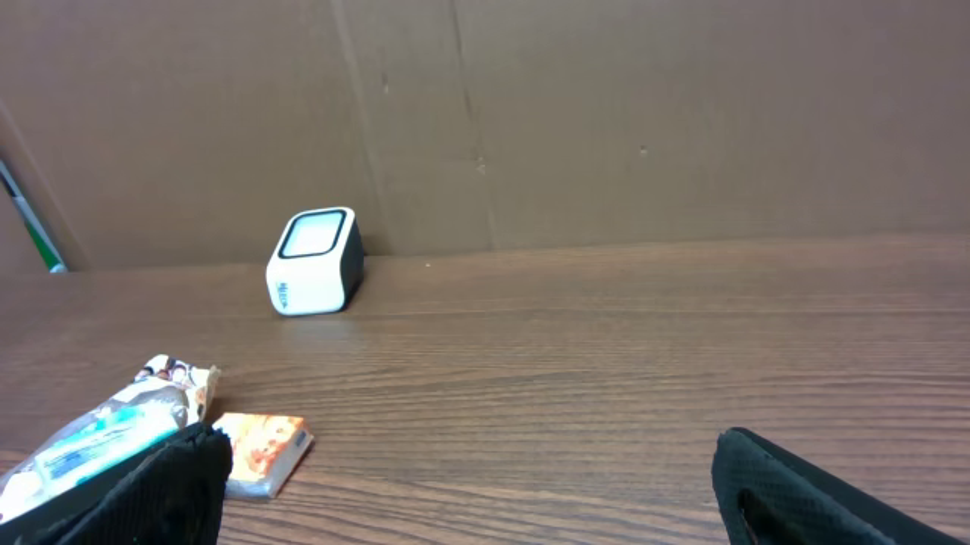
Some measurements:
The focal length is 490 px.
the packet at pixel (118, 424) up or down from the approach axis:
down
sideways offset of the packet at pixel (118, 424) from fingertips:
left: 0.250 meters
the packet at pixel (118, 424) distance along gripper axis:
0.186 meters
